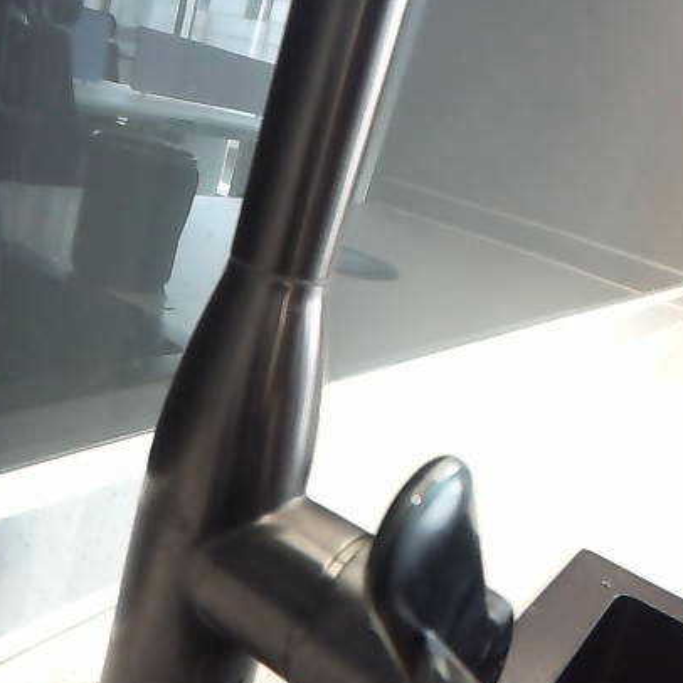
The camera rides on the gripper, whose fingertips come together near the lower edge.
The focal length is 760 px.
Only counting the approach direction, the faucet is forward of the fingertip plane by 66 mm.
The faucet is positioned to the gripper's right.
